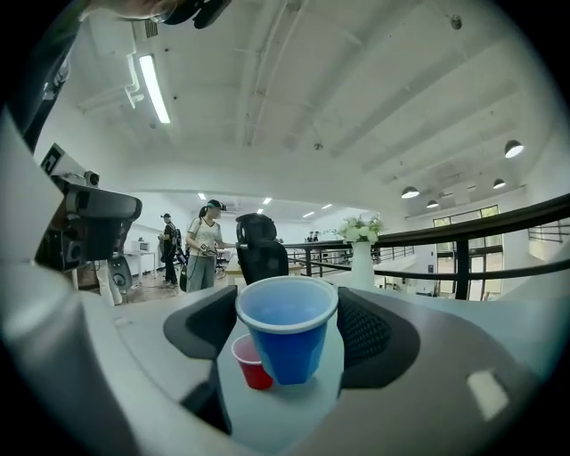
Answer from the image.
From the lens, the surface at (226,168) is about 2.8 metres away.
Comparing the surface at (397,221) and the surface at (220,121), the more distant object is the surface at (397,221).
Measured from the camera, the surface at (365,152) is 3.4 metres away.
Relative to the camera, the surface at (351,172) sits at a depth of 4.0 metres.
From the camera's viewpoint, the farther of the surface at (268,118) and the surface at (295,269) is the surface at (268,118).
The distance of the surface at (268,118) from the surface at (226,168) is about 1.5 metres.
